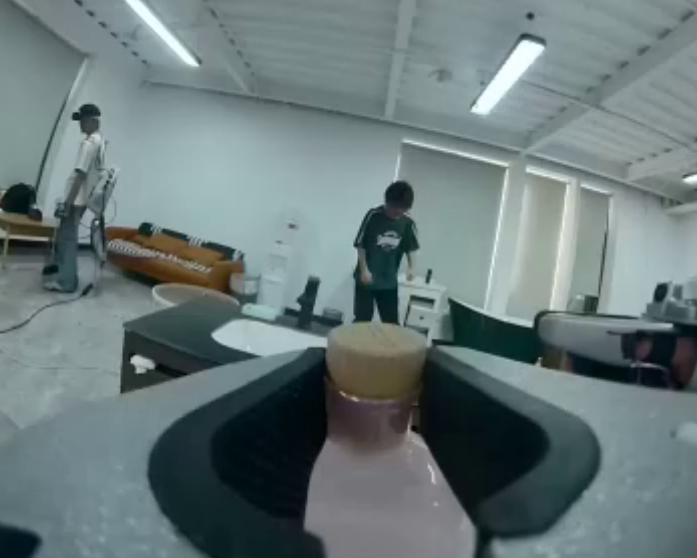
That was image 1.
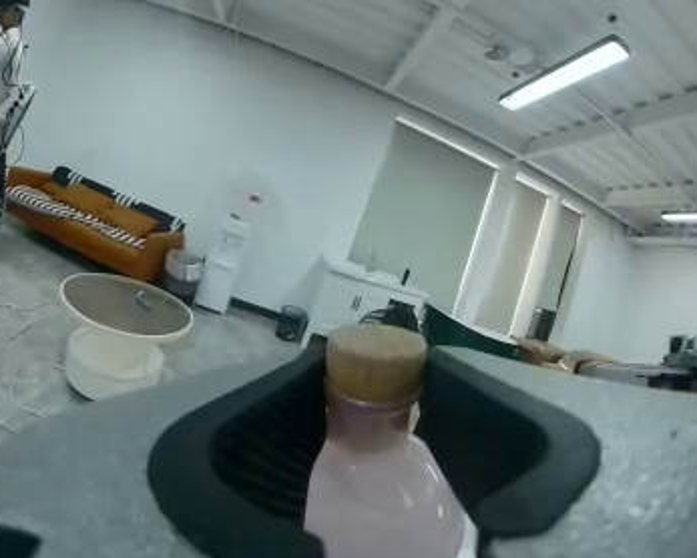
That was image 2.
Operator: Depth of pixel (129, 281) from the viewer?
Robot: Its depth is about 146cm.
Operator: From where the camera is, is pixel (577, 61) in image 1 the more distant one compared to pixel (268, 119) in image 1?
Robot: No.
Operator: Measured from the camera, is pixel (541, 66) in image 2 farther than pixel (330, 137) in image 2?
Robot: No.
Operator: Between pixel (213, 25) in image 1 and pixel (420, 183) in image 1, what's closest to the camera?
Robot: Pixel (213, 25) in image 1, I think.
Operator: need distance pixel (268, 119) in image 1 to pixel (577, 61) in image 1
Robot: Around 363cm, point to point.
